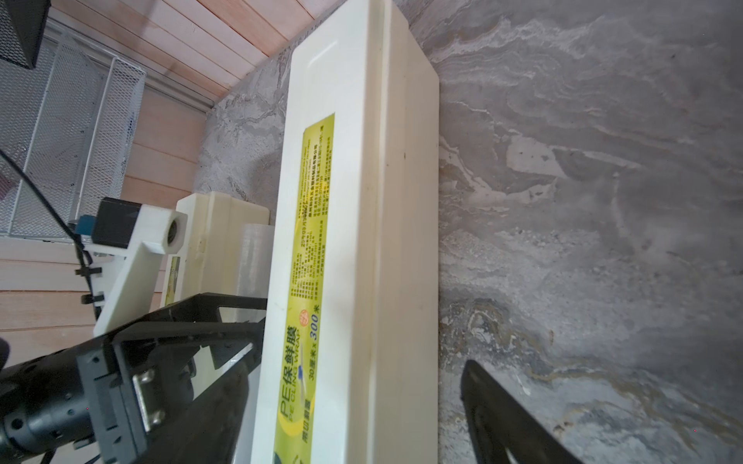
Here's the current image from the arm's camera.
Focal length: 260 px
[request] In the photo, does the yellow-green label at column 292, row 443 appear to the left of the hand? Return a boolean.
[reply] true
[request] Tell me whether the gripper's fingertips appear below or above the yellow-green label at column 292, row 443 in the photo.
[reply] Above.
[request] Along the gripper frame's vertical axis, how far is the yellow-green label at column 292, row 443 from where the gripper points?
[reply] 6.2 cm down.
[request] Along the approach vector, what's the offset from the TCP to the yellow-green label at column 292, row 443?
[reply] Approx. 0.9 cm.
